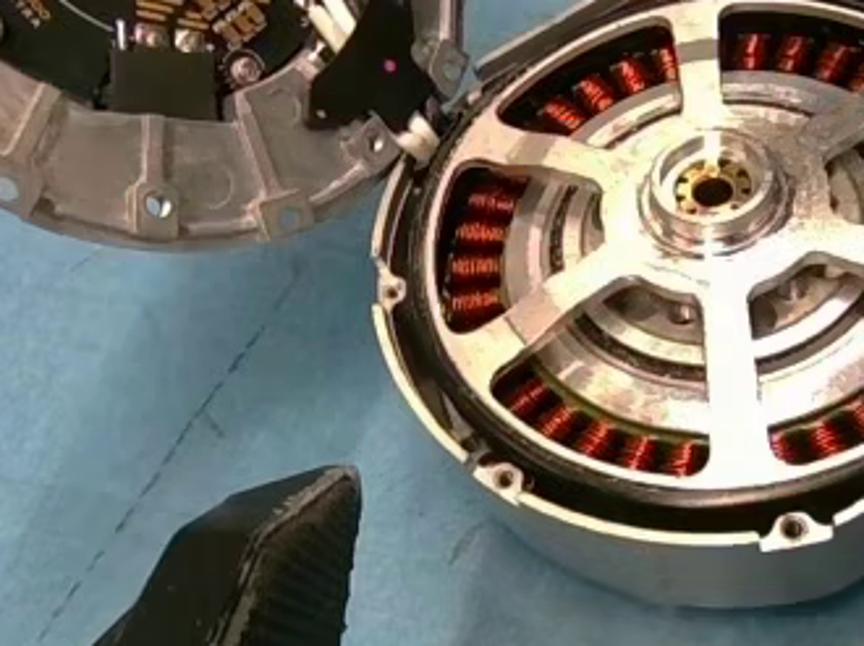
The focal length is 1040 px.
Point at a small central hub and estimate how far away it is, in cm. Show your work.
Position in the image: (713, 197)
Edge pixels: (651, 224), (773, 163)
Apparent span = √((773 - 651)² + (224 - 163)²) = 136 px
True span ≈ 1.8 cm
Distance = focal length × true span / apparent span = 1040 × 1.8 / 136 = 13.8 cm
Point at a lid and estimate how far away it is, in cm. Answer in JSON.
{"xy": [142, 9], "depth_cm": 13.2}
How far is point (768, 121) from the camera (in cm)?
14.5
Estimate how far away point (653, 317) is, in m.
0.135
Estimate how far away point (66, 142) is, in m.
0.131
